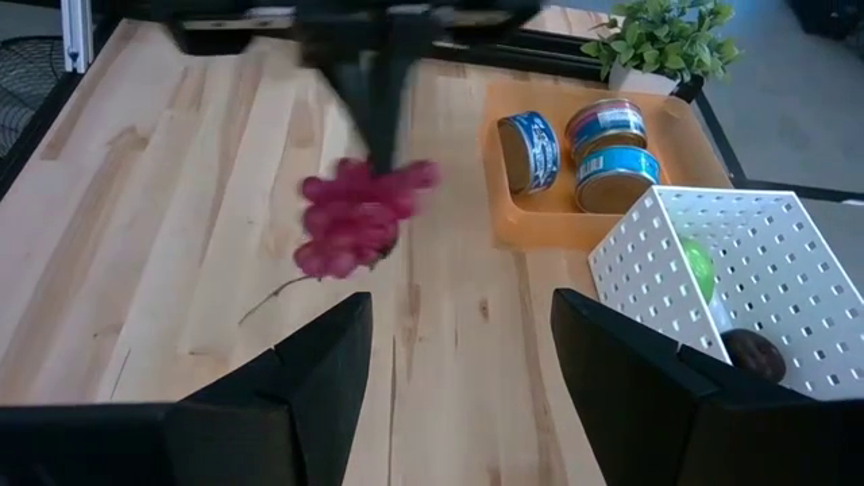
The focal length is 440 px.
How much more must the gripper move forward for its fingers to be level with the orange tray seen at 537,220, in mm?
~292 mm
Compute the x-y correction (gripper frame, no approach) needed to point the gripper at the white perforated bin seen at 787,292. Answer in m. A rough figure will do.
right by 0.30 m and down by 0.12 m
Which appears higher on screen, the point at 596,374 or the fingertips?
the fingertips
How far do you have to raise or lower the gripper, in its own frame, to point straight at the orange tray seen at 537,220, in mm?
down by 71 mm
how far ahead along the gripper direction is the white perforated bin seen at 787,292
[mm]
~246 mm
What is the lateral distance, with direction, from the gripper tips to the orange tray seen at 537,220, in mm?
right by 88 mm
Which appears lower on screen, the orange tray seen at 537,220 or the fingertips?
the fingertips
